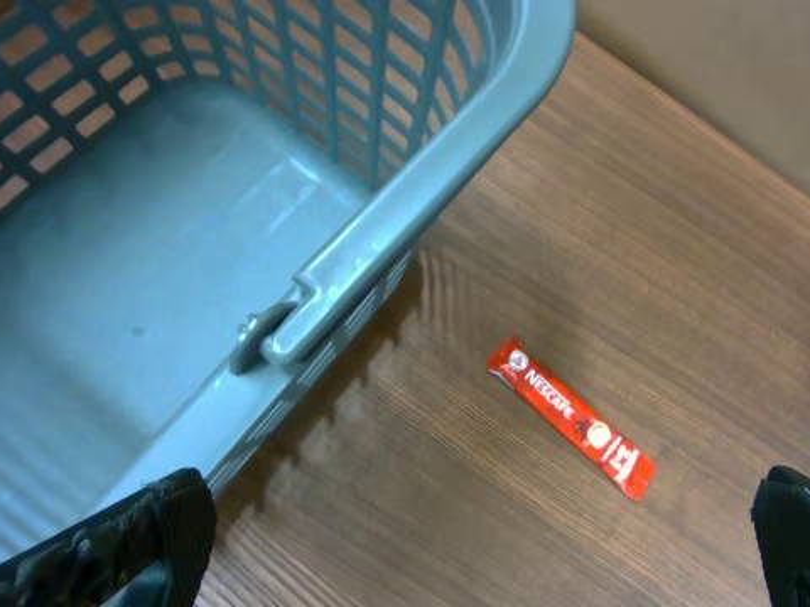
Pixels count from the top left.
- Give me the fingertip distance to the slim red foil snack stick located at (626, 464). A rough figure will do.
- It measures 35 centimeters.
- Compute the lateral displacement of the basket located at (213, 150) from the center of the fingertips. A rough figure will do.
- About 20 centimeters to the left, I think.
- how much further forward from the gripper tips to the basket
A rough figure will do.
- Around 34 centimeters to go.
